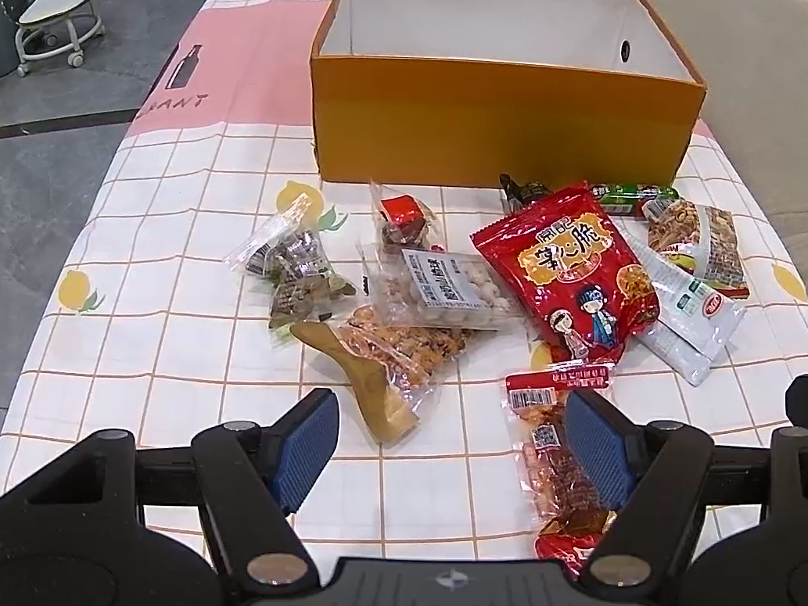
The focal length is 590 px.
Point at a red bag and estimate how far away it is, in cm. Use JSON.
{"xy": [563, 256], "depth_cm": 37.5}
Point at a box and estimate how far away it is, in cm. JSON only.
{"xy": [446, 72], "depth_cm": 38.8}
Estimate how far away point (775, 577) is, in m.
0.053
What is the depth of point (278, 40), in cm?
62.5
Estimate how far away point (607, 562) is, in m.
0.062
